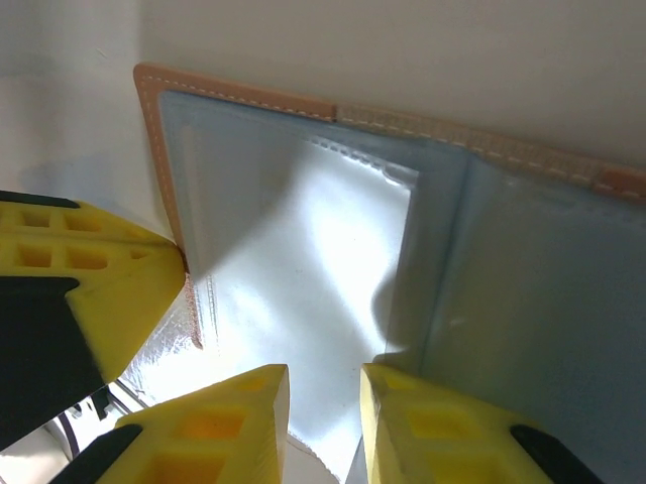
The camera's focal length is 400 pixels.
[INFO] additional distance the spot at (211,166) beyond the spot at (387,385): 25 mm
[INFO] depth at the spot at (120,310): 108 mm
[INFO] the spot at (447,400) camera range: 72 mm
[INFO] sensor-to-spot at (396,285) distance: 83 mm
